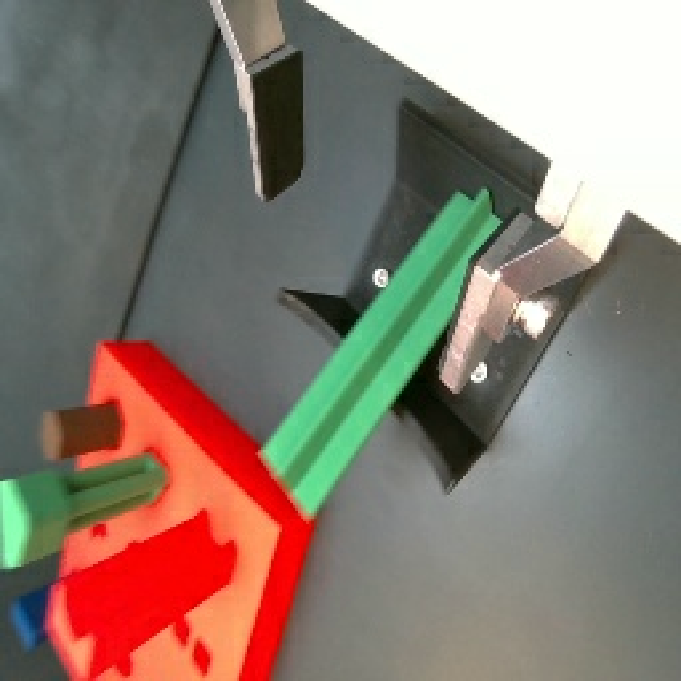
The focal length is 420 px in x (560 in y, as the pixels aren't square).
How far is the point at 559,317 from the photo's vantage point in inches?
8.76

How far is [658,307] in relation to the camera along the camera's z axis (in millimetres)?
206

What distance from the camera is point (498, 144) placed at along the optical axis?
0.24 metres

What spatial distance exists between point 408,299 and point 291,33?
0.688 feet

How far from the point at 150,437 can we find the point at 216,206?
6.24 inches

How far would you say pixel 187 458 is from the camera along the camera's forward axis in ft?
1.04

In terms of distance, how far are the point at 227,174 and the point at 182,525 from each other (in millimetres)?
217

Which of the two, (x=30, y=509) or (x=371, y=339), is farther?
(x=30, y=509)

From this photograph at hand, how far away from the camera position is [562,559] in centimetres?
22.9

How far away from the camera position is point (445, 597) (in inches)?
10.41

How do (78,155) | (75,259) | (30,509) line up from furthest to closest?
(75,259) > (78,155) > (30,509)

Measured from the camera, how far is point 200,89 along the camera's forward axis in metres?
0.38

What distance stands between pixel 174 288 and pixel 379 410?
275 millimetres

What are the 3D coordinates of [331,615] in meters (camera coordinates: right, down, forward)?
(-0.001, 0.152, 0.309)

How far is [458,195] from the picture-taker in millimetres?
230

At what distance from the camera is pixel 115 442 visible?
0.36 m

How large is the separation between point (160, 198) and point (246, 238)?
0.11 m

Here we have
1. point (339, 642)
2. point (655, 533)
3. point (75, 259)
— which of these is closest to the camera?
point (655, 533)

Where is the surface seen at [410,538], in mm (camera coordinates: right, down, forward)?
(52, 97, 276)

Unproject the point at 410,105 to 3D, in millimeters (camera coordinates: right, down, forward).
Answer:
(45, -102, 236)

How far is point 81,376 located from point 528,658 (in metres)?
0.45

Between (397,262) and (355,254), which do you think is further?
(355,254)

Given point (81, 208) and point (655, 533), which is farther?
point (81, 208)
